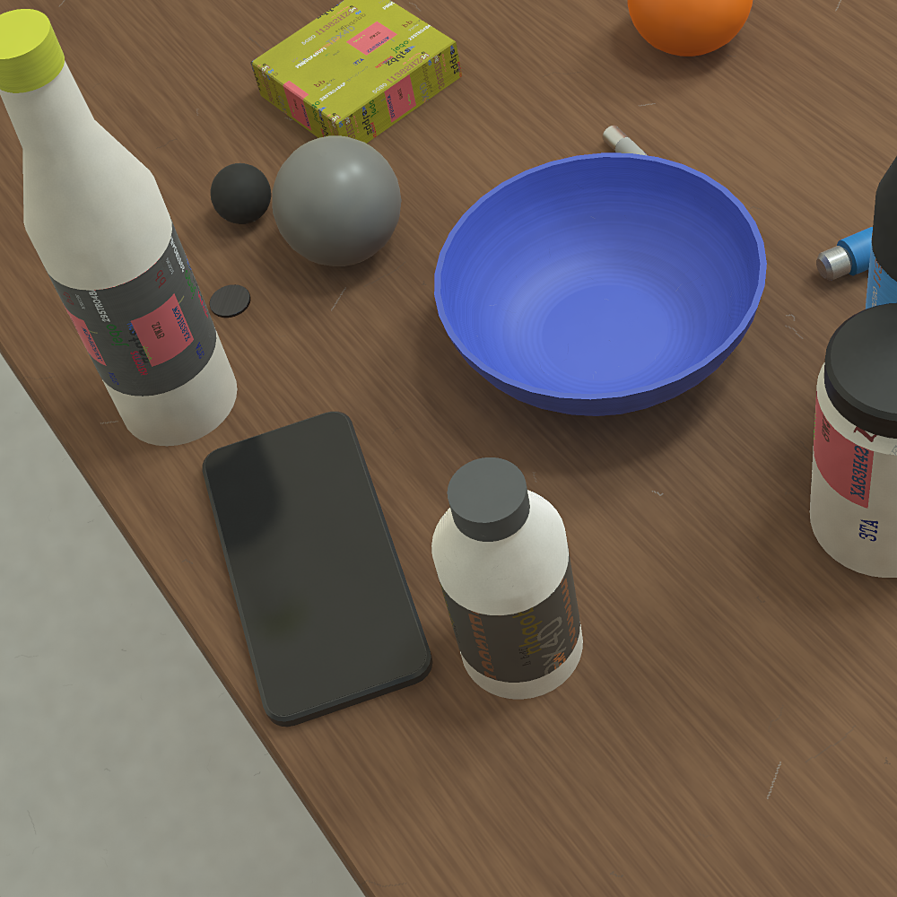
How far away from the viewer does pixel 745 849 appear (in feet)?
2.052

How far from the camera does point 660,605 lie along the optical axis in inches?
27.40

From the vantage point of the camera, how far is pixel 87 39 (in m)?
0.996

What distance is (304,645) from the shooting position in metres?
0.701

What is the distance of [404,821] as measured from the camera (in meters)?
0.654

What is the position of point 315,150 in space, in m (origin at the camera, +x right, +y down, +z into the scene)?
(-0.067, -0.150, 0.805)

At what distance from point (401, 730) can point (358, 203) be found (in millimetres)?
271

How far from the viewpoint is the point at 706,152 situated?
0.856 meters

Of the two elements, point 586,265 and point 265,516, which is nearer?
point 265,516

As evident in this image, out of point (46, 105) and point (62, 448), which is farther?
point (62, 448)

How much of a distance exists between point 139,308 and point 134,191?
5.6 cm

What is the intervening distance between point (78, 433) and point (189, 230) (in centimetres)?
14.3

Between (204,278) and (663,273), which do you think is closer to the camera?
(663,273)

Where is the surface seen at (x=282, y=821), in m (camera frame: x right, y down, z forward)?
(-0.140, 0.314, 1.350)

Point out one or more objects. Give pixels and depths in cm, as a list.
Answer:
- box (357, 69): 89.9 cm
- phone (314, 570): 72.4 cm

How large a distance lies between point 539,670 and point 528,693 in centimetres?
1.8

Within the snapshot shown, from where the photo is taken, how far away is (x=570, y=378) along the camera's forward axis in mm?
773

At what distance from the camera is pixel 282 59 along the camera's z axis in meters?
0.914
